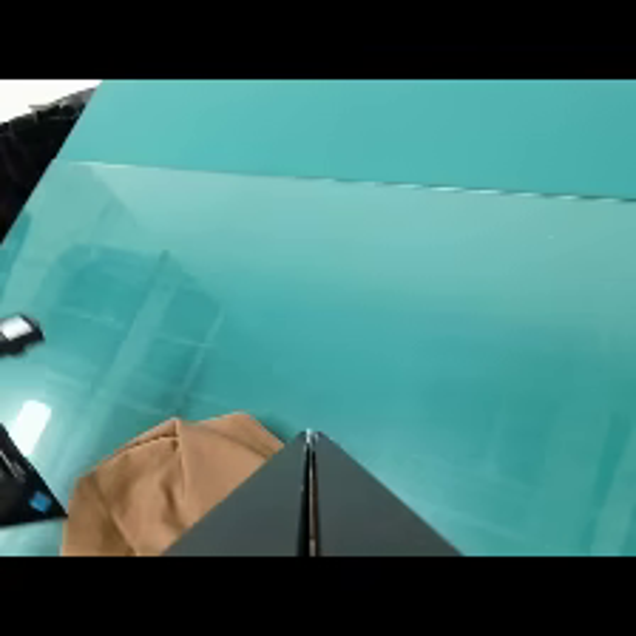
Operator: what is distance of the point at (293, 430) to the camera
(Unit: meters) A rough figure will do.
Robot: 0.62 meters
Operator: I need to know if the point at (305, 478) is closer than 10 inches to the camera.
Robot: yes
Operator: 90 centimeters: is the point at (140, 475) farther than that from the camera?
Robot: no
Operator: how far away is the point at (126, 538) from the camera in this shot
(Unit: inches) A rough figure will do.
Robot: 23 inches
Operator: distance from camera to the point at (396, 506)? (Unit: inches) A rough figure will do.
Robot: 5 inches
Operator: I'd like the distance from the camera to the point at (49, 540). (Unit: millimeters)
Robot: 682 millimeters
